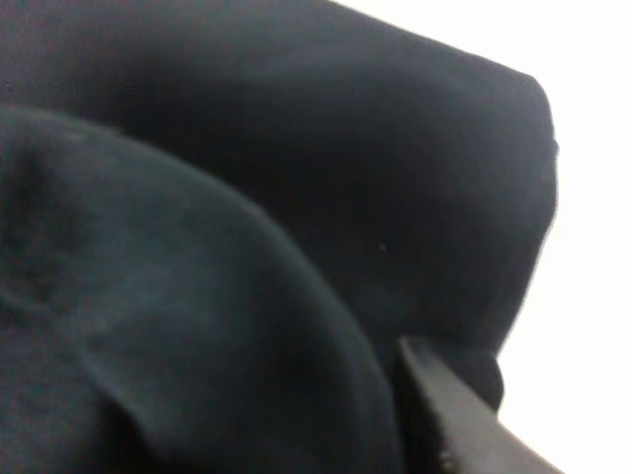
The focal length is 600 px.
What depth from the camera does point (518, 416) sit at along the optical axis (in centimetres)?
22.6

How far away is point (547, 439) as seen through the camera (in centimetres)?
22.9

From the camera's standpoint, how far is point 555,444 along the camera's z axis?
230 mm

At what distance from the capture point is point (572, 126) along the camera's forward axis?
22.4 centimetres
